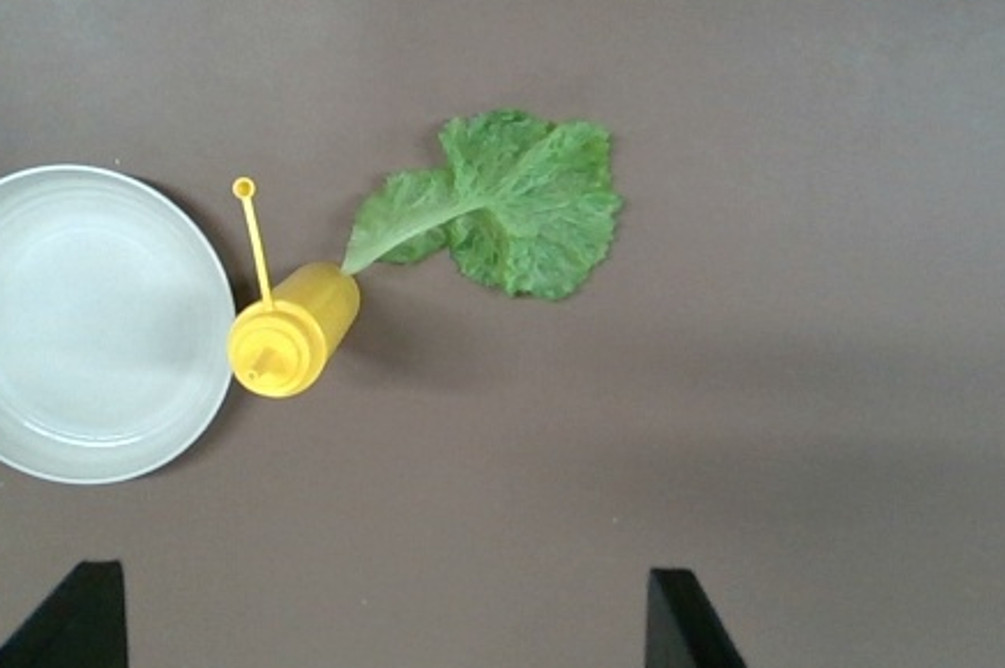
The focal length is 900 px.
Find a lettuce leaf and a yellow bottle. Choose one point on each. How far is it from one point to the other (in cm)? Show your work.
Lettuce leaf: at (522, 203), depth ≈ 53.4 cm
Yellow bottle: at (286, 335), depth ≈ 41.3 cm
Gap across the image ≈ 13.7 cm
Depth gap = 53.4 - 41.3 = 12.1 cm
Total distance = √(gap across the image² + depth gap²) = √(13.7² + 12.1²) = 18.3 cm
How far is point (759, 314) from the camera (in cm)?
56.2
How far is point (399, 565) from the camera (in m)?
0.588
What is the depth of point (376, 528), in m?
0.585
